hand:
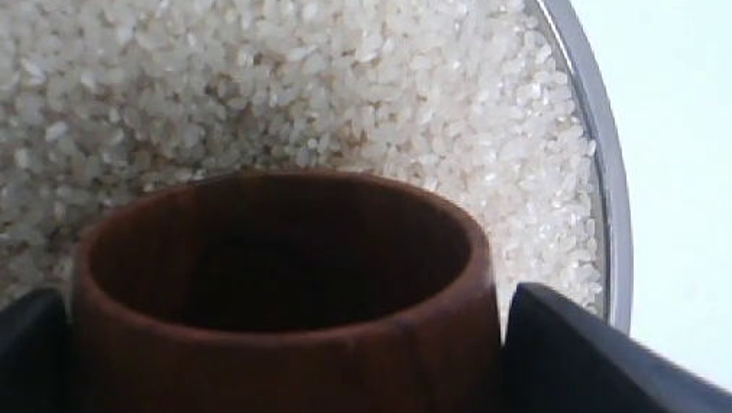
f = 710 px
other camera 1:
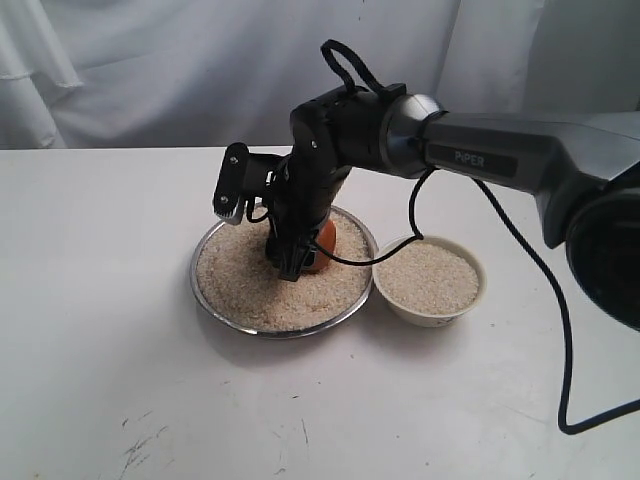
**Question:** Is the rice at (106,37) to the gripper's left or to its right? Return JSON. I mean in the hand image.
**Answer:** {"estimate": "left"}

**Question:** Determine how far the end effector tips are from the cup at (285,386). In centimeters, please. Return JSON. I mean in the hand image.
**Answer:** {"estimate_cm": 3.9}

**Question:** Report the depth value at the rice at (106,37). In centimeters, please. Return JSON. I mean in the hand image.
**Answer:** {"estimate_cm": 12.8}

